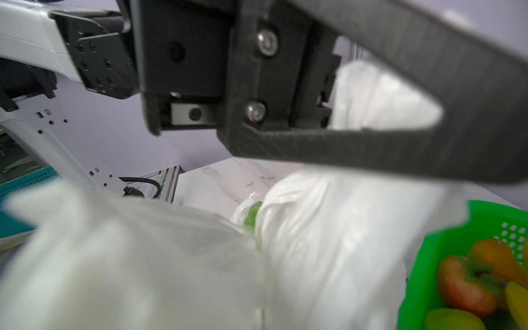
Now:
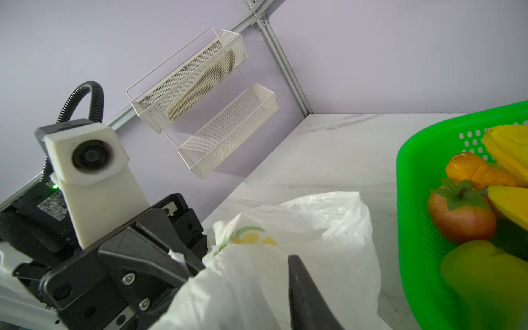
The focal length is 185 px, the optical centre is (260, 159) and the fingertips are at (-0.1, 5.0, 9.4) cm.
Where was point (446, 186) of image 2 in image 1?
[470, 259]
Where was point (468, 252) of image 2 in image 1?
[460, 318]
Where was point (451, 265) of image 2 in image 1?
[438, 320]
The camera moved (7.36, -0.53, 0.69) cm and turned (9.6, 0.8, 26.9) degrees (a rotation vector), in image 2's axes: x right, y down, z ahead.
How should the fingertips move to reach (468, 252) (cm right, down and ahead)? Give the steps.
In image 1: (460, 318)
Lens distortion: small, but non-square pixels can throw off triangulation
Estimated depth: about 17.7 cm
Right of the camera: about 19.9 cm
Down from the camera: about 8.3 cm
From the fingertips = (right, down, depth) - fingertips = (19.9, 8.3, 17.7) - (-0.1, 5.0, 9.4) = (20.0, 3.3, 8.3) cm
Would closing now pinch that exact spot? no
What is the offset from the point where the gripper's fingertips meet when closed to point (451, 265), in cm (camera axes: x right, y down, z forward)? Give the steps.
In image 1: (438, 320)
Lens distortion: small, but non-square pixels can throw off triangulation
Estimated depth: about 18.2 cm
Right of the camera: about 18.8 cm
Down from the camera: about 9.8 cm
From the fingertips = (right, down, depth) - fingertips = (18.8, 9.8, 18.2) - (-0.1, 5.0, 9.4) = (18.9, 4.8, 8.8) cm
Would closing now pinch that exact spot? no
